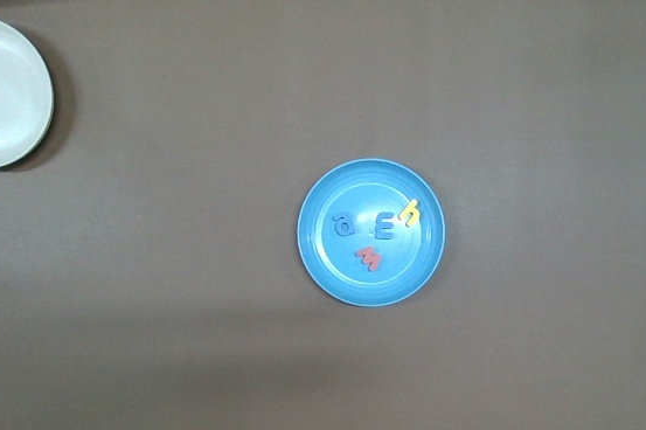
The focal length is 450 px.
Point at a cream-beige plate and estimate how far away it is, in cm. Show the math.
Location: (8, 95)
Opposite edges: (19, 32), (19, 160)
Size in the image = 160 - 32 = 128 px
Actual size ≈ 16.7 cm
Distance from the camera = focal length * actual size / size in the image = 450 * 16.7 / 128 = 58.7 cm
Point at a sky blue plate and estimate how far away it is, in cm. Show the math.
Location: (337, 275)
Opposite edges: (297, 233), (445, 233)
Size in the image = 445 - 297 = 148 px
Actual size ≈ 19.8 cm
Distance from the camera = focal length * actual size / size in the image = 450 * 19.8 / 148 = 60.2 cm
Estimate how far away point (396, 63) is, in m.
0.608
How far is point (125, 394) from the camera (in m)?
0.653
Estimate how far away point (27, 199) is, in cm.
63.3
